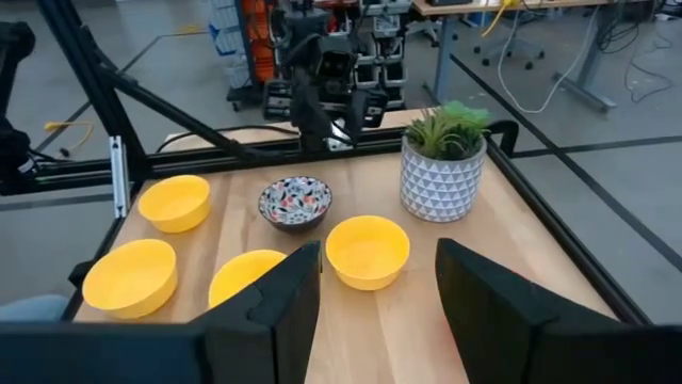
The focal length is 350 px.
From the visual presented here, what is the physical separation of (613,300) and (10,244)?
249.6 centimetres

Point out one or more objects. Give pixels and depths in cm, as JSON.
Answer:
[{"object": "yellow bowl", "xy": [368, 251], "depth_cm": 53.2}, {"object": "potted plant", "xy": [444, 163], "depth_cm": 50.2}]

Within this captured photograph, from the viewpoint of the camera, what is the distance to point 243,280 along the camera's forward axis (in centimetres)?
48.1

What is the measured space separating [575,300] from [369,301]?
0.28 metres

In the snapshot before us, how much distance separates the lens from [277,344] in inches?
2.37

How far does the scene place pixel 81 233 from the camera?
1.84 m

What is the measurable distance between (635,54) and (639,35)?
1.847 ft

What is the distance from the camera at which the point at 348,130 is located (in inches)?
19.10

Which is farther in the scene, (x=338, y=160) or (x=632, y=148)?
(x=632, y=148)

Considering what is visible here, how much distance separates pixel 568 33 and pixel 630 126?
7.038 ft

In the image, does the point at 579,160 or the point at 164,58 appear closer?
the point at 579,160

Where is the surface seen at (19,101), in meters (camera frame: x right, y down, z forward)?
(-3.156, -0.898, 3.332)

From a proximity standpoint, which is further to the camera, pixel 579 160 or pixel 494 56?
pixel 494 56

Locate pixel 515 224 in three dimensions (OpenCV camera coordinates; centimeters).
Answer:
(28.5, 5.0, 56.9)

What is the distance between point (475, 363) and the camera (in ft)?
0.27

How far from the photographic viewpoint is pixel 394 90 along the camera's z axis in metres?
2.54

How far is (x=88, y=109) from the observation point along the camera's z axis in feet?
10.57

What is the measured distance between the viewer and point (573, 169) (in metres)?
2.03
